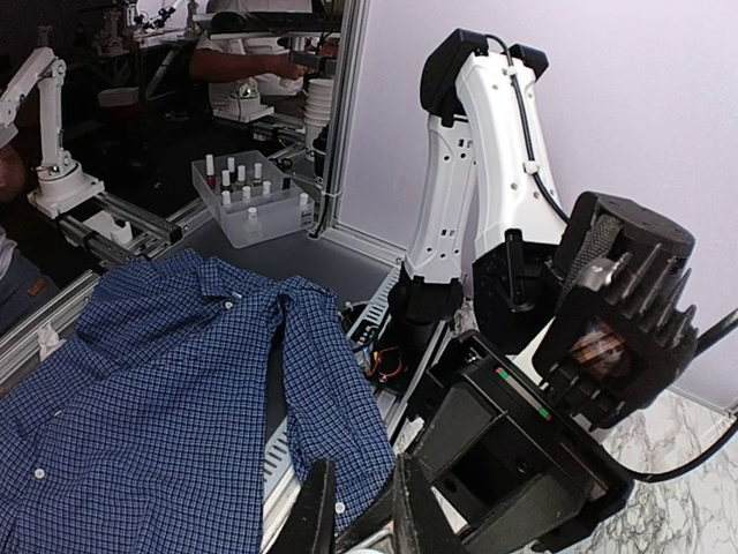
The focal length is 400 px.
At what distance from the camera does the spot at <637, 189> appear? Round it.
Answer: 52 cm
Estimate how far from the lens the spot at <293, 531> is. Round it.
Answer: 6 cm
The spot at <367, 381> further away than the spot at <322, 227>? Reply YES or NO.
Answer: NO
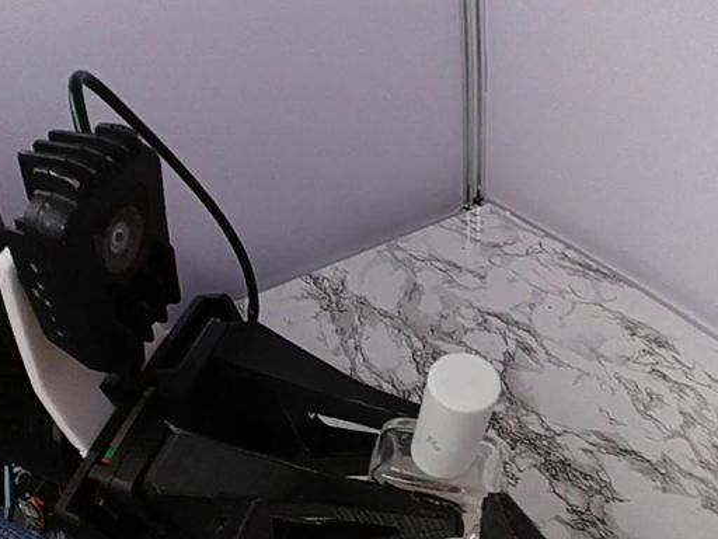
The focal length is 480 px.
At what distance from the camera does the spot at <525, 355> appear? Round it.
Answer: 53 cm
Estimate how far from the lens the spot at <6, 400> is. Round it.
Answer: 15 cm
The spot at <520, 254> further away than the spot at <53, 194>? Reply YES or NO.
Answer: YES
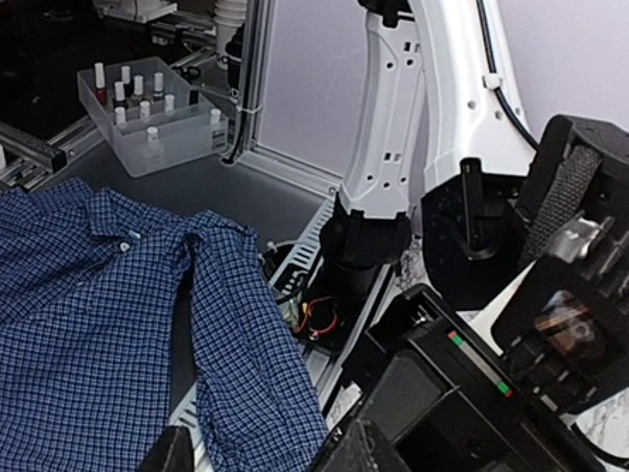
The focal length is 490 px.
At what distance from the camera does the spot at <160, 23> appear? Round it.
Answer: 111 cm
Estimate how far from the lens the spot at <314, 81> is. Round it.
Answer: 69 cm
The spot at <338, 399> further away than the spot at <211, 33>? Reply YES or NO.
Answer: NO
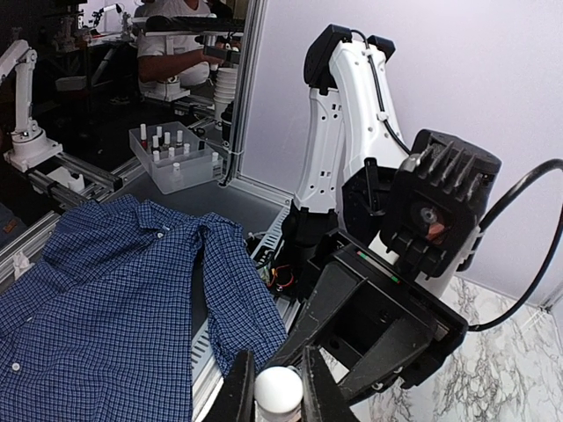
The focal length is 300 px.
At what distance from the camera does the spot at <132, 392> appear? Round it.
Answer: 33 cm
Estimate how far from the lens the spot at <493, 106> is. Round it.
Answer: 49 cm
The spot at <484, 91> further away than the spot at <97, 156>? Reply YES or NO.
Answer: NO
